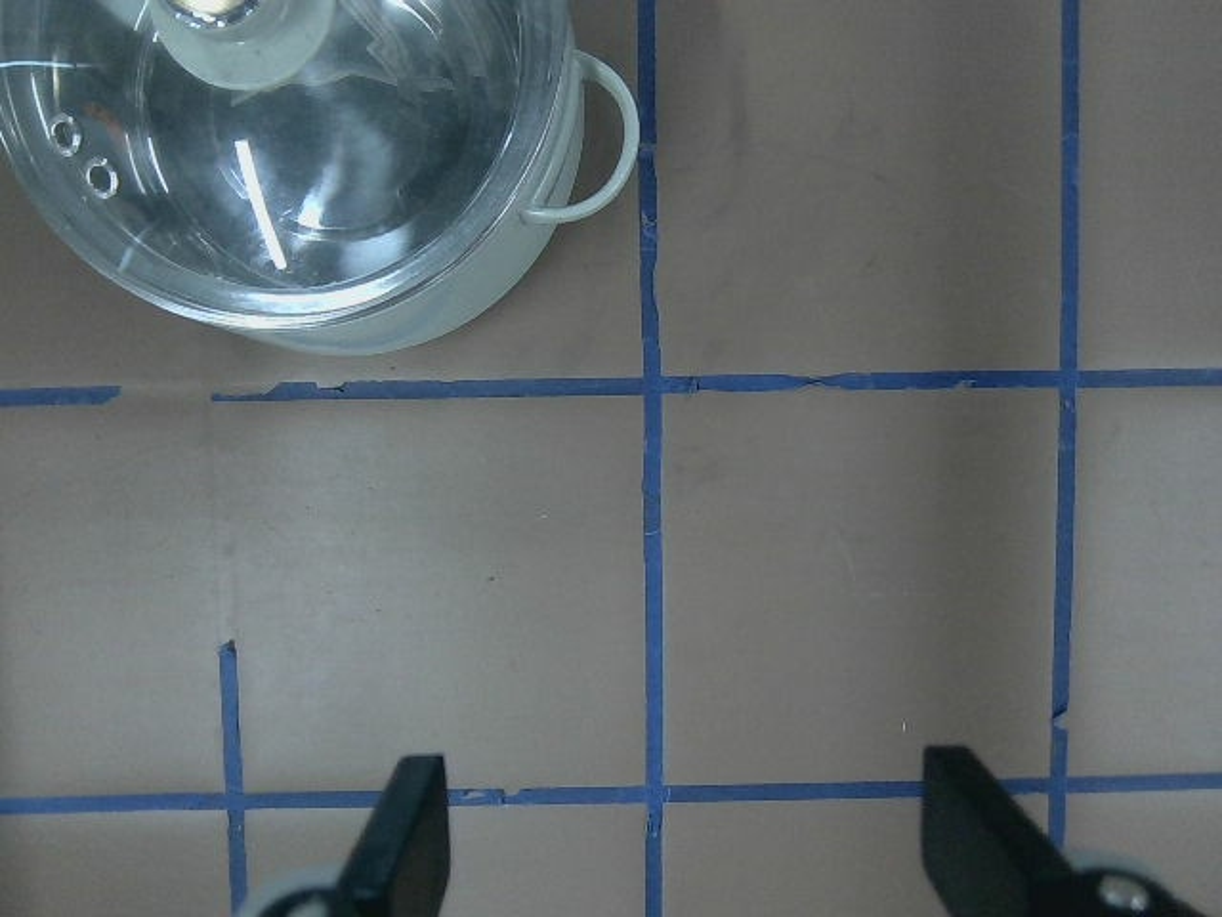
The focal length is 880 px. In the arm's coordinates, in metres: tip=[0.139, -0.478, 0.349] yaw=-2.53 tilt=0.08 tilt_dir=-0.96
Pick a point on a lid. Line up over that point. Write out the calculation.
Lid: at (264, 163)
Spot straight below the gripper: (639, 554)
Error right in the picture ≈ -0.176 m
Error up in the picture ≈ 0.199 m
Picture right, in the arm's axes = (cos(yaw), sin(yaw)) = (cos(-2.53), sin(-2.53)) = (-0.819, -0.574)
Picture up, in the arm's axes = (-sin(yaw), cos(yaw)) = (0.574, -0.819)
Move = error right * picture right + error up * picture up = -0.176 * (-0.819, -0.574) + 0.199 * (0.574, -0.819) = (0.258, -0.062) m
Target = tip + move = (0.139, -0.478) + (0.258, -0.062) = (0.397, -0.540) m
Length of the move = sqrt(0.258^2 + (-0.062)^2) = 0.265 m
Lined up already (within 0.02 m)? 0.265 >= 0.02, so no
